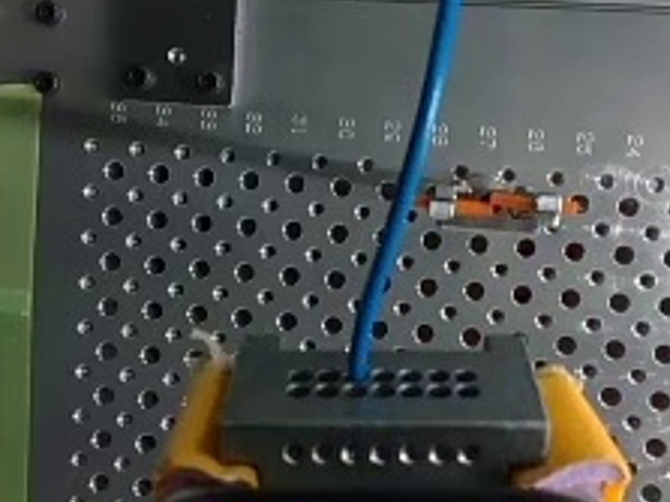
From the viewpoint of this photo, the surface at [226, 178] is 39 cm away.
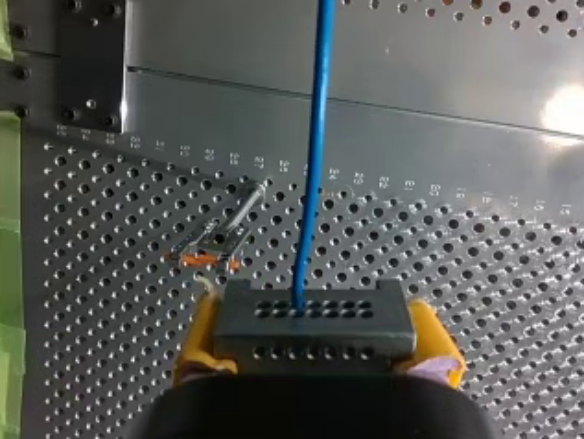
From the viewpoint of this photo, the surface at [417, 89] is 41 cm away.
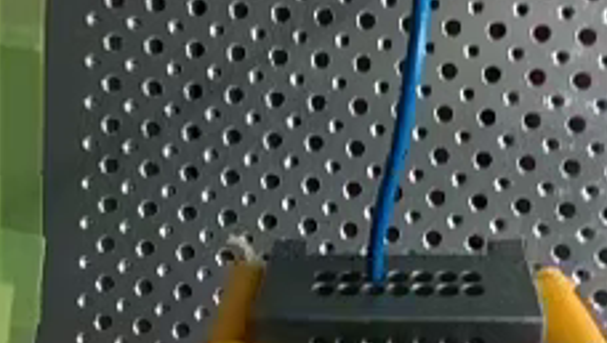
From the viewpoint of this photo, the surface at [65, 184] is 41 cm away.
